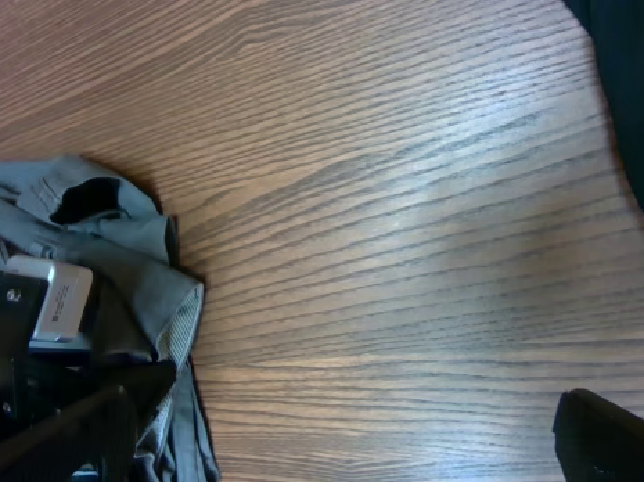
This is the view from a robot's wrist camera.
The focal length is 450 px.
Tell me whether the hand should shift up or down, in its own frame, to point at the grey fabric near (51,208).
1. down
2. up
1. down
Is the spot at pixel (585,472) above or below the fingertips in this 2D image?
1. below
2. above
1. below
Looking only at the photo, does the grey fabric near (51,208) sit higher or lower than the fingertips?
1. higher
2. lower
1. higher
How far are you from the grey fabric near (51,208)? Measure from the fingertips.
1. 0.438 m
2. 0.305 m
2. 0.305 m
